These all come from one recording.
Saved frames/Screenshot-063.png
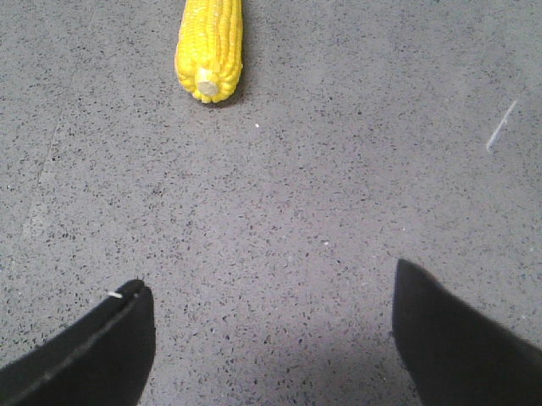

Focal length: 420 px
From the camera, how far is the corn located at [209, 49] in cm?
30.7 cm
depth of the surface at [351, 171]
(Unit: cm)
30.5 cm
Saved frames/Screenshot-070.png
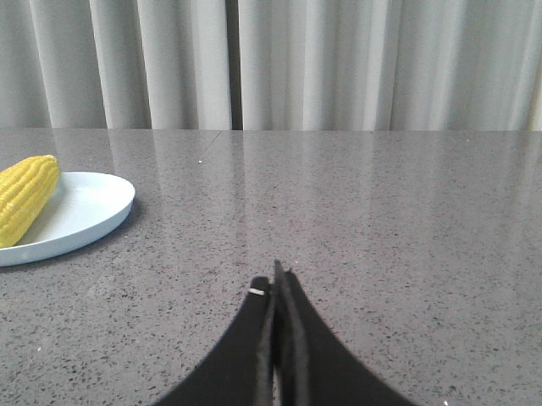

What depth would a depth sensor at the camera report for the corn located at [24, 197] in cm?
36.6 cm
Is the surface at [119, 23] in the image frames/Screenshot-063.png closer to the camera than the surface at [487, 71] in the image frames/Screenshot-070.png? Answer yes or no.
yes
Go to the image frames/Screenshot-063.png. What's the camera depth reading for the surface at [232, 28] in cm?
33.2 cm
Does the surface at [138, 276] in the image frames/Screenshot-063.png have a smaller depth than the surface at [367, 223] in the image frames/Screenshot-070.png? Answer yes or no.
yes
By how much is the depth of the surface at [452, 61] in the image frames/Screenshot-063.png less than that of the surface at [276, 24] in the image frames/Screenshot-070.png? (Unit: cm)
35.4 cm
